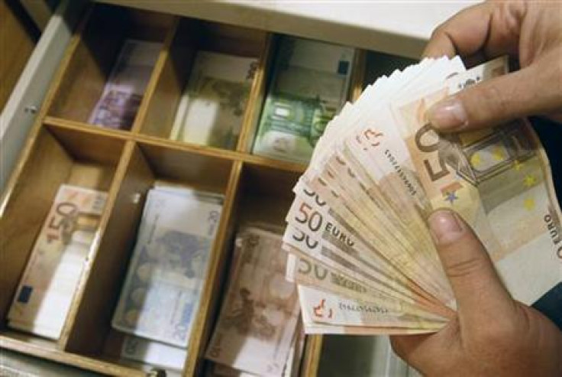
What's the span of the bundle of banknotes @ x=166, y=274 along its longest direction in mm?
Maybe 130 millimetres.

